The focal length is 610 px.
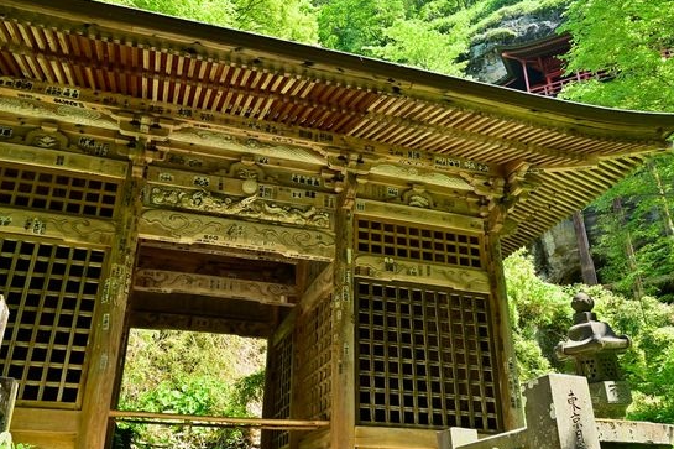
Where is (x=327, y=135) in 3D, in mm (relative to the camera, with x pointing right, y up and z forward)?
(-139, 1258, 8531)

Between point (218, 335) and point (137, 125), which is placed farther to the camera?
point (218, 335)

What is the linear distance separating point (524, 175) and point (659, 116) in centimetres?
199

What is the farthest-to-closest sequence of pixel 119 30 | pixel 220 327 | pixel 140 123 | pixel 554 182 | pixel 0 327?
1. pixel 220 327
2. pixel 554 182
3. pixel 140 123
4. pixel 119 30
5. pixel 0 327

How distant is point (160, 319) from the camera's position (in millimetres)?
12240

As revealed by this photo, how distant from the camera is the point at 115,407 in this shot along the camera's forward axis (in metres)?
9.14

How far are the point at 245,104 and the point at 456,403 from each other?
489 cm

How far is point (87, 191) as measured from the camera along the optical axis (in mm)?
7871

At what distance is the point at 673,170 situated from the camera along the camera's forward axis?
46.5 feet

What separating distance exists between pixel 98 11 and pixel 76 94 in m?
1.62

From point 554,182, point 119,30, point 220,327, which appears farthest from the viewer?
point 220,327

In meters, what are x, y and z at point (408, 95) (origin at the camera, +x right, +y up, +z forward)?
(0.90, 1.61, 7.53)

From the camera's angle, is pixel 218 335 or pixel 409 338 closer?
pixel 409 338

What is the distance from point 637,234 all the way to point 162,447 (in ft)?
50.6

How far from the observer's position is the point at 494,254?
9292 millimetres

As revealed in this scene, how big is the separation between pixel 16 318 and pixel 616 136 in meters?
7.94

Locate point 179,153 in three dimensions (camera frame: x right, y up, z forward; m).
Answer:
(-2.15, 0.97, 8.30)

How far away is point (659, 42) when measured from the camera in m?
14.7

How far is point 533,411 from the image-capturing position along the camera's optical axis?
4.29 meters

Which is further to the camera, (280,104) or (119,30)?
(280,104)

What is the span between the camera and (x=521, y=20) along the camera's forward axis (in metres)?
39.2

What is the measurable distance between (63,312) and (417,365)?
4.62 meters

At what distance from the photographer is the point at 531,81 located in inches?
1383
